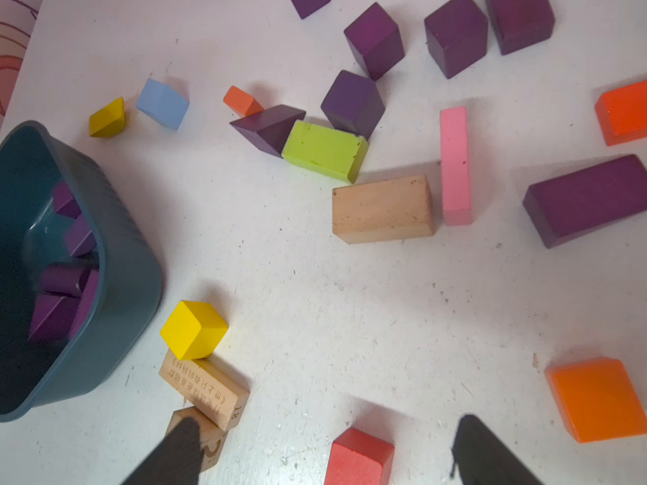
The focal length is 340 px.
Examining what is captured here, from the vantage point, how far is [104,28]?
0.443 metres

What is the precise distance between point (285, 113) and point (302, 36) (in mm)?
81

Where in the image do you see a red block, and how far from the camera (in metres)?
[357,475], 0.181 metres

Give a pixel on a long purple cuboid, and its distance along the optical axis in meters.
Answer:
(591, 198), 0.174 meters

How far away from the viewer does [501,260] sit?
0.660 feet

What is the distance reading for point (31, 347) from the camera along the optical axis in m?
0.322

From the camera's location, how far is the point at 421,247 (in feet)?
0.727

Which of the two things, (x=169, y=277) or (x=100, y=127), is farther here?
(x=100, y=127)

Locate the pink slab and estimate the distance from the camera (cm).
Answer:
[456,166], 19.5 cm

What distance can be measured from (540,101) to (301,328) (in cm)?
21.0

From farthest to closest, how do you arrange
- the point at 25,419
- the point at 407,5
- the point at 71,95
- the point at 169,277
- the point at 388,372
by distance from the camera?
the point at 71,95 > the point at 25,419 > the point at 169,277 > the point at 407,5 > the point at 388,372

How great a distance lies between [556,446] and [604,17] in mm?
235

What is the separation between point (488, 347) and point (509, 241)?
6.0 cm

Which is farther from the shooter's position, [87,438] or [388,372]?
[87,438]

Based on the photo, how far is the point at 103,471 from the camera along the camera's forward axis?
0.956 ft

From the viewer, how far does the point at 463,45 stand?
0.214 meters

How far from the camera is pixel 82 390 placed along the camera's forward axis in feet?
0.937

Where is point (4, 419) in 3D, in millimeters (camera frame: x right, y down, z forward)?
(-241, 126, 257)

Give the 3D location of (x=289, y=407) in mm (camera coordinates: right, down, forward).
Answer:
(-23, 108, 235)

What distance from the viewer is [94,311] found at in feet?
0.785
